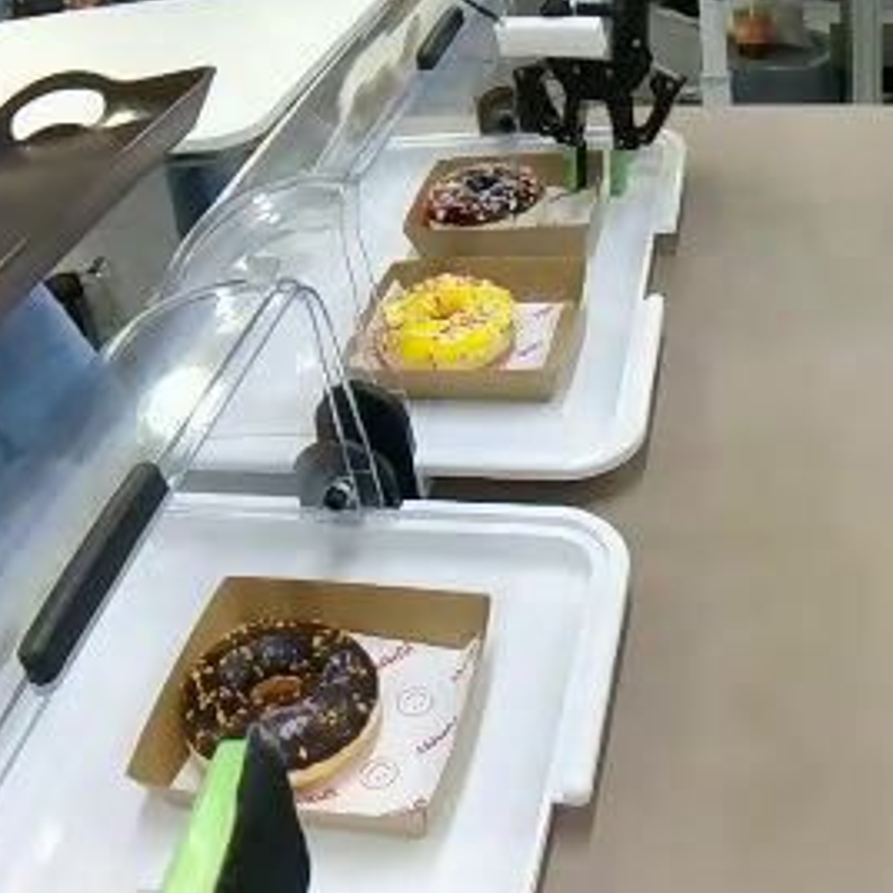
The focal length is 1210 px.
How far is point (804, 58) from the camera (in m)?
2.697
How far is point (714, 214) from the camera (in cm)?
92.5
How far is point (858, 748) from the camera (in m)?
0.508
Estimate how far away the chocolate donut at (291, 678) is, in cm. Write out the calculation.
True span ≈ 8.9 cm
Edges: (184, 703), (378, 703)
Apparent span = 378 - 184 = 194 px
Distance = focal length * true span / apparent span = 1210 * 8.9 / 194 = 55.5 cm
